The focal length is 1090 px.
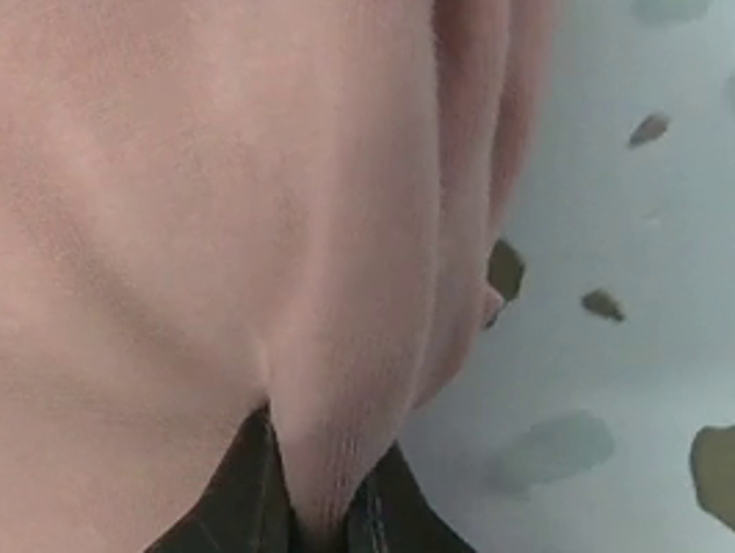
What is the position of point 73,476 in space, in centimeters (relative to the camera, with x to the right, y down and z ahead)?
(-4.5, 3.1, 16.5)

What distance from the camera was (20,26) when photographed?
0.13 m

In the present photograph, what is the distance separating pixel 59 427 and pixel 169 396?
0.02 m

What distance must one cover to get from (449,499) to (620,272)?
0.05m

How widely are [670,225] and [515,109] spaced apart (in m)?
0.03

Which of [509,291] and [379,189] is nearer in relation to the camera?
[379,189]

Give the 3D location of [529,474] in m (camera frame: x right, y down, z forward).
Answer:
(0.024, 0.030, 0.165)

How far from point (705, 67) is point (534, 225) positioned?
3.0 centimetres

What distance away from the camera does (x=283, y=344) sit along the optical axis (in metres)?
0.13

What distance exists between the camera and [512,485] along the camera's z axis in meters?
0.17

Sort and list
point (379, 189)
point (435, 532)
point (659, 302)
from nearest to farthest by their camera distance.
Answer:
point (435, 532) → point (379, 189) → point (659, 302)

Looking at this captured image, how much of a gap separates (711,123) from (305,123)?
0.05m

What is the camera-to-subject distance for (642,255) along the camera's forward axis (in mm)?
146

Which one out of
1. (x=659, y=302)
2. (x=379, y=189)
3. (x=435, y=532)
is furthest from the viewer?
(x=659, y=302)

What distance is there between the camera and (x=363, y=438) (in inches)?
4.91

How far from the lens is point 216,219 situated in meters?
0.14

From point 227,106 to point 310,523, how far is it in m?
0.05

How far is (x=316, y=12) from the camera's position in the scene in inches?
4.78

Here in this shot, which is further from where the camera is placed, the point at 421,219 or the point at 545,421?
the point at 545,421

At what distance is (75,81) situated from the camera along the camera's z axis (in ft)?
0.44

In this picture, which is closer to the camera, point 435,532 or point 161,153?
point 435,532

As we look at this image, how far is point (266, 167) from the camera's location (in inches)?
5.17

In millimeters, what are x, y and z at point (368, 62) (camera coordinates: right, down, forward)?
(0, -23, 120)
